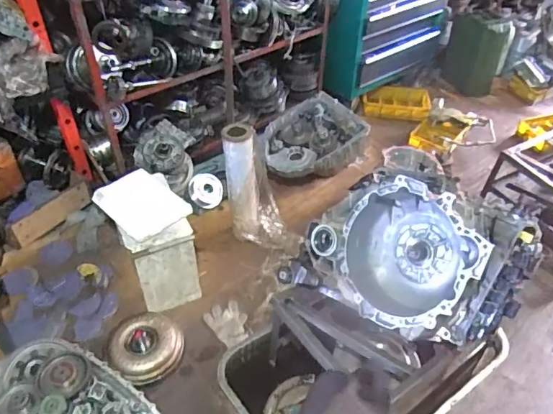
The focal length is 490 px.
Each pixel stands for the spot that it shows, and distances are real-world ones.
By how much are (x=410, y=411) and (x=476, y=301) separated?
329mm

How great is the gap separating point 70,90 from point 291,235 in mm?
1054

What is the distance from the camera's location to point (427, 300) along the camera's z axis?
1226 millimetres

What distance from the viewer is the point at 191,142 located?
2.091m

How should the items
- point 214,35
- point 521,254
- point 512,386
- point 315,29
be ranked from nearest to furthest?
point 521,254 < point 512,386 < point 214,35 < point 315,29

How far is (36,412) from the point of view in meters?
1.191

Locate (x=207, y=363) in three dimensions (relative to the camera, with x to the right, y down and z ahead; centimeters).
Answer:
(-22.4, 50.5, 159.2)

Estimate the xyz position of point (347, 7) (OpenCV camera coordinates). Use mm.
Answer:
(338, -952, 2345)

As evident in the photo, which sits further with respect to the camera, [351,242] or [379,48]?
[379,48]

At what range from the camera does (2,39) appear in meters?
1.605

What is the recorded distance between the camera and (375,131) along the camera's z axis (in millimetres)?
2713

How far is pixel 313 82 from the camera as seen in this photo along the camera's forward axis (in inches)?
98.47

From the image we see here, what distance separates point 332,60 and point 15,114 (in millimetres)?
1467

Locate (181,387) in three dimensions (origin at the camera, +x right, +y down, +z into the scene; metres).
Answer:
(-0.295, 0.562, 1.536)

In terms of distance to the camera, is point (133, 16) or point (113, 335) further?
point (133, 16)

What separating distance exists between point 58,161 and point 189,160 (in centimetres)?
53.9

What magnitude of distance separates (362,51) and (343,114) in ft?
1.434

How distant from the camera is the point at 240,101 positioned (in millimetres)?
2304

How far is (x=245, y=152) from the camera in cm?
173.4

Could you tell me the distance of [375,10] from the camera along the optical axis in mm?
2368

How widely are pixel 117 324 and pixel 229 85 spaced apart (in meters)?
1.124

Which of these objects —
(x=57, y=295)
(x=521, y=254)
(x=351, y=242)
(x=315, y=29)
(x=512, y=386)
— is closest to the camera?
(x=521, y=254)

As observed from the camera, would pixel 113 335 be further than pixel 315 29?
No
